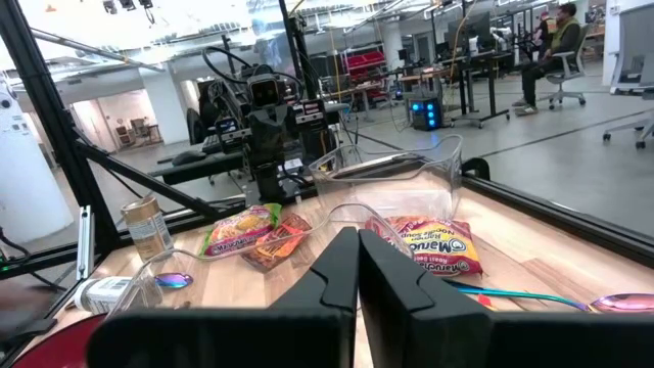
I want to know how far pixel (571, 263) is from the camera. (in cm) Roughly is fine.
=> 38 centimeters
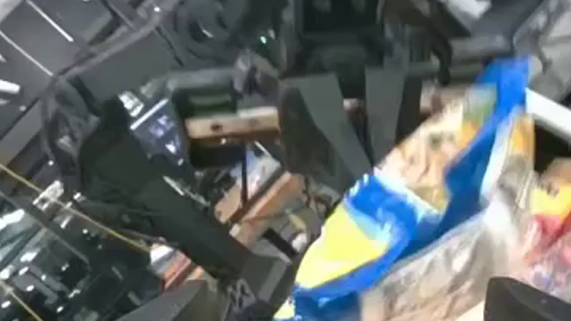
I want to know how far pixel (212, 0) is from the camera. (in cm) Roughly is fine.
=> 36 centimeters
